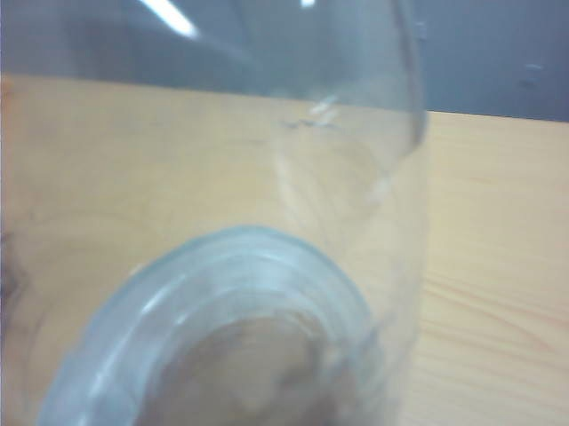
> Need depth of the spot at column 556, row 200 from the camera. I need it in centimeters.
35.0 centimeters from the camera.
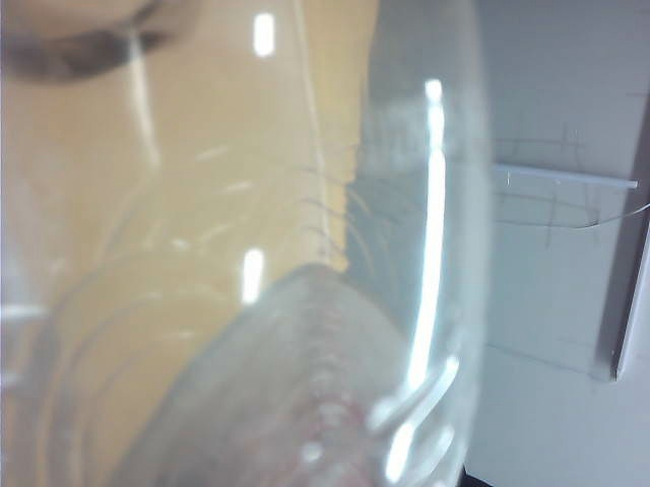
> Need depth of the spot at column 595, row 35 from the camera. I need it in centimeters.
142.6 centimeters from the camera.
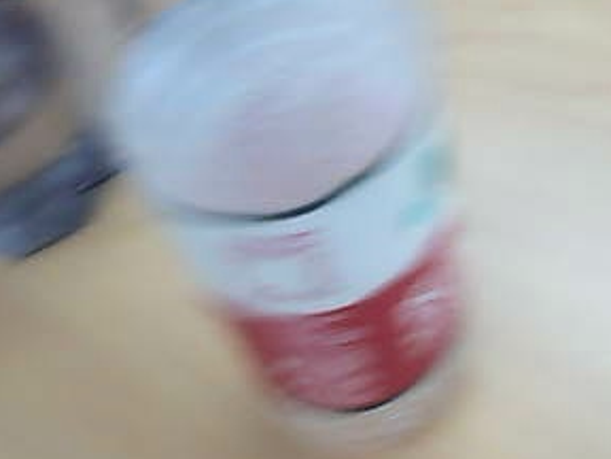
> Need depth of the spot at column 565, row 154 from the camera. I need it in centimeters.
32.1 centimeters from the camera.
